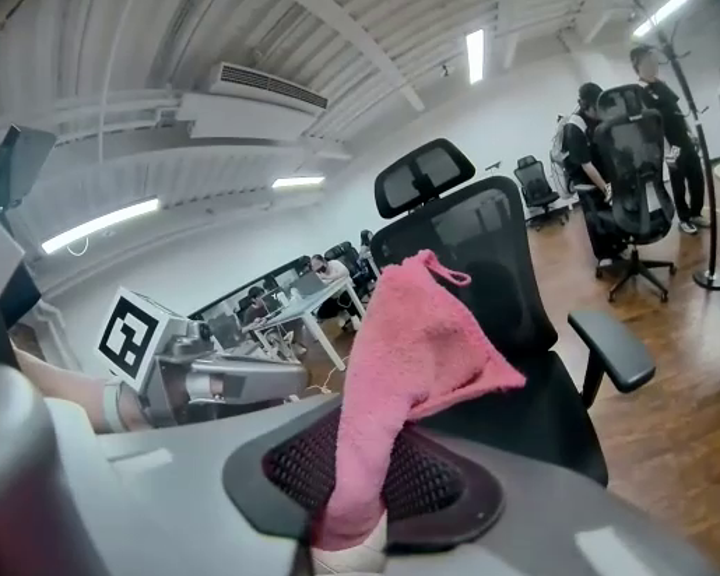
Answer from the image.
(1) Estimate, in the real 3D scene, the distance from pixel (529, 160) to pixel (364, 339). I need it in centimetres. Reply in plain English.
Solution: The distance of pixel (529, 160) from pixel (364, 339) is about 402.5 cm.
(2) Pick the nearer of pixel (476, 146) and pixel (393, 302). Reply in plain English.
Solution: Out of pixel (476, 146) and pixel (393, 302), closest to the camera is pixel (393, 302).
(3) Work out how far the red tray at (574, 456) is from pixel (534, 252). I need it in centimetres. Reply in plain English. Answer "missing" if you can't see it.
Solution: missing
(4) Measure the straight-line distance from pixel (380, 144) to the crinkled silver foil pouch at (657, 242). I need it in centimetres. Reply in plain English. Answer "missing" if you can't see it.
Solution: missing
